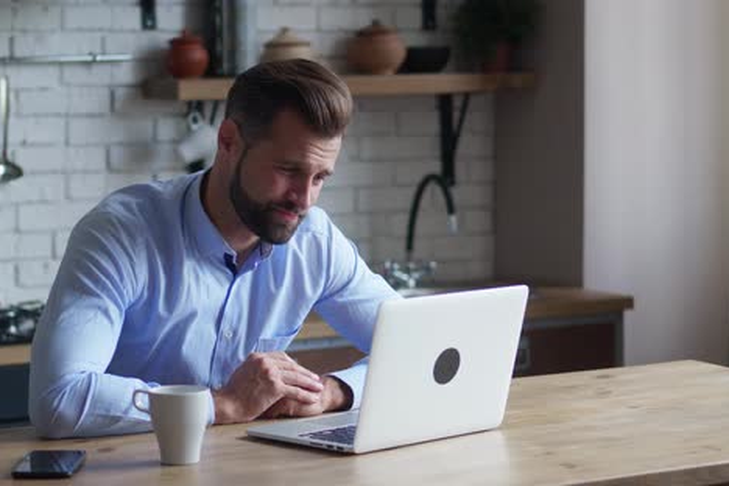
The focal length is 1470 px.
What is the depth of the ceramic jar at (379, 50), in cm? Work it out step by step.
Opposite edges: (345, 47), (406, 47)
Actual span parallel to the image plane ≈ 18.3 cm
Apparent span = 406 - 345 = 61 px
Depth = focal length × actual span / apparent span = 1470 × 18.3 / 61 = 441.0 cm
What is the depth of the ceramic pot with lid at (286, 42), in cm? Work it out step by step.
Opposite edges: (259, 57), (314, 54)
Actual span parallel to the image plane ≈ 16.0 cm
Apparent span = √((314 - 259)² + (57 - 54)²) = 55 px
Depth = focal length × actual span / apparent span = 1470 × 16.0 / 55 = 427.6 cm
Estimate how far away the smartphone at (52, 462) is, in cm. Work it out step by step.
Opposite edges: (15, 464), (84, 464)
Actual span parallel to the image plane ≈ 10.1 cm
Apparent span = 84 - 15 = 69 px
Depth = focal length × actual span / apparent span = 1470 × 10.1 / 69 = 215.2 cm
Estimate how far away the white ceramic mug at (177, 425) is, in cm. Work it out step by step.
Opposite edges: (133, 405), (213, 405)
Actual span parallel to the image plane ≈ 11.8 cm
Apparent span = 213 - 133 = 80 px
Depth = focal length × actual span / apparent span = 1470 × 11.8 / 80 = 216.8 cm
